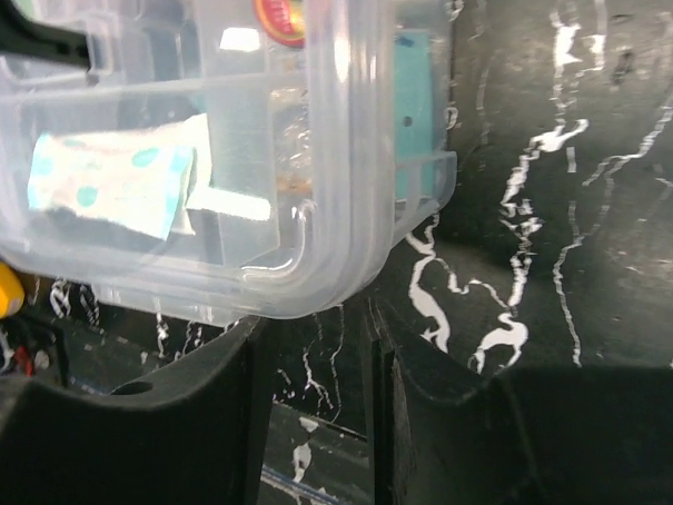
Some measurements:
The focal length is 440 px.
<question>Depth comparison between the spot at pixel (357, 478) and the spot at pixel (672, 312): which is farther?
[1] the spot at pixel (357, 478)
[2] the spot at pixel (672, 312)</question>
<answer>[1]</answer>
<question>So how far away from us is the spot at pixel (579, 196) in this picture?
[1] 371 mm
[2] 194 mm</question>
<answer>[2]</answer>
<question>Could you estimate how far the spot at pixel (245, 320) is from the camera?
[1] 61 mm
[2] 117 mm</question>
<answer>[2]</answer>
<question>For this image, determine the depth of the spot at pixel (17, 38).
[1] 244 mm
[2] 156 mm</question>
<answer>[2]</answer>
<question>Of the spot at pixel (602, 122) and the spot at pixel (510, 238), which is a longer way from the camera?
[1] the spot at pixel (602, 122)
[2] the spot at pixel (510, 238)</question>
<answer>[2]</answer>
